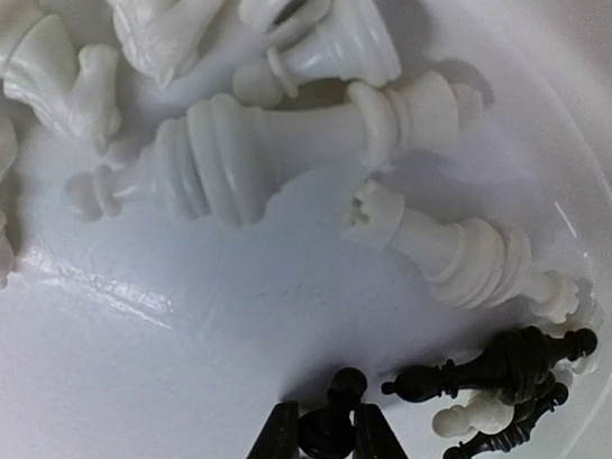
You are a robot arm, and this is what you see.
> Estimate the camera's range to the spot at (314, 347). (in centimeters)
8.4 centimeters
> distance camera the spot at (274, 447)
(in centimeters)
7.2 centimeters
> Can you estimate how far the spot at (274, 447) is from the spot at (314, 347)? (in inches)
1.0 inches
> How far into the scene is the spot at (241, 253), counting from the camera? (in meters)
0.072 meters
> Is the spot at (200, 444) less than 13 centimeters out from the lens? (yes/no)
yes
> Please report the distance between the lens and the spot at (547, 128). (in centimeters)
6.3 centimeters
